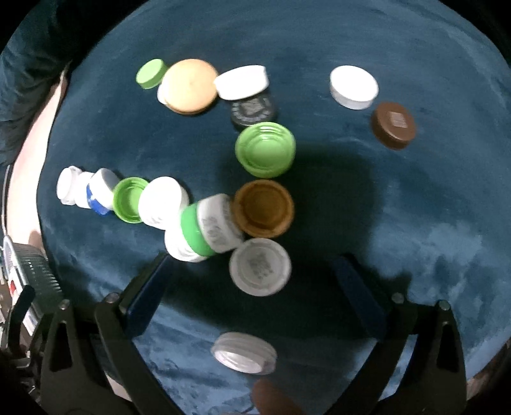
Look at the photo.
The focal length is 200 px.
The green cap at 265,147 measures 1.2 inches across.
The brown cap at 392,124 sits 3.4 inches from the camera.
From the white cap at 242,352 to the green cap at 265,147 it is 4.5 inches.
